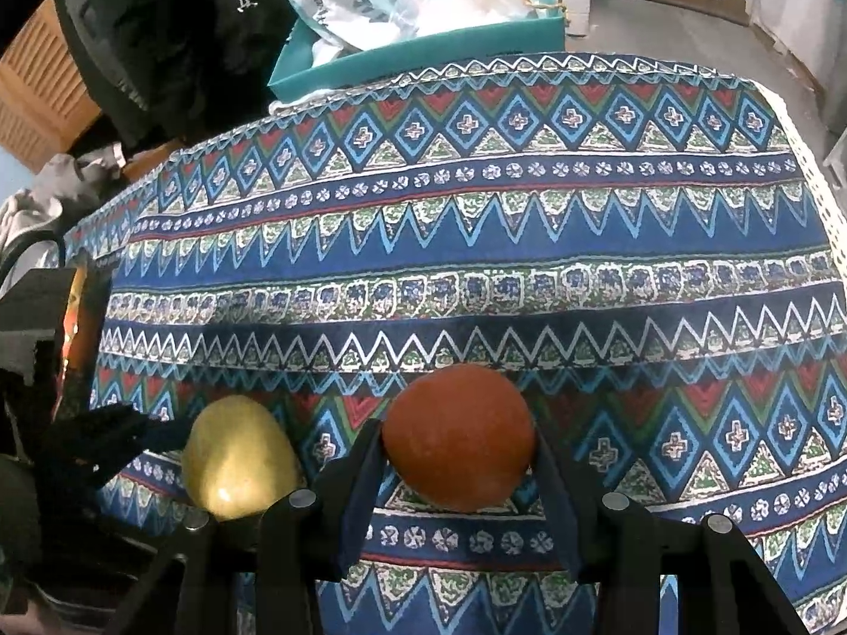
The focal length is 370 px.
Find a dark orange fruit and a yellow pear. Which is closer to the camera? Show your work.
Dark orange fruit: at (460, 430), depth ≈ 9.8 cm
Yellow pear: at (238, 462), depth ≈ 13.2 cm
Depths: 9.8 < 13.2
Answer: dark orange fruit
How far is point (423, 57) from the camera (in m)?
0.314
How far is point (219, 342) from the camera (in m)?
0.216
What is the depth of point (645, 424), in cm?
15.8
